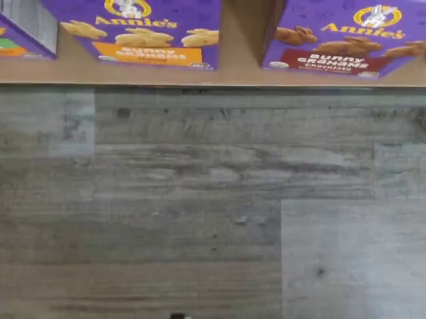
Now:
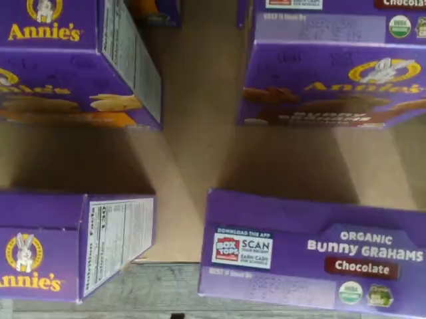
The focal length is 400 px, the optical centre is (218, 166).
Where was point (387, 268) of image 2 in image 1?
out of view
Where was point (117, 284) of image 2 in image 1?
[179, 122]
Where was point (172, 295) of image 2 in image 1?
[222, 131]
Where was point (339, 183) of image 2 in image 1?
hidden
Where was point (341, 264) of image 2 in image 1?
out of view
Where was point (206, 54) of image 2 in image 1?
out of view
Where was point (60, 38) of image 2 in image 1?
out of view
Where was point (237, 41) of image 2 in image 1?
out of view
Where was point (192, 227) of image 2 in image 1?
[246, 58]
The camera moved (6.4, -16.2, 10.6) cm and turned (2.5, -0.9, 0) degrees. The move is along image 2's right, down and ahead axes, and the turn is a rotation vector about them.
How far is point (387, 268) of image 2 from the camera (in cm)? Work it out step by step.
Match in image 1: out of view, so can't triangulate
Depth ~ 16.7 cm
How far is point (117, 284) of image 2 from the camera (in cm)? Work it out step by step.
Match in image 1: (179, 122)
Lens distortion: small
Without the rotation = (179, 122) rotated by (-2.5, 0.9, 0) degrees = (185, 140)
Parallax in y = 140 - 284 = -144 px
Pixels from centre = 140 - 166 = -26 px
Depth = (focal length * move down - pixels from centre * move ahead) / parallax = (400 * (-16.2) - (-26) * 10.6) / (-144) = (-6480 - (-275.6)) / (-144) = -6204.4 / (-144) = 43.1 cm
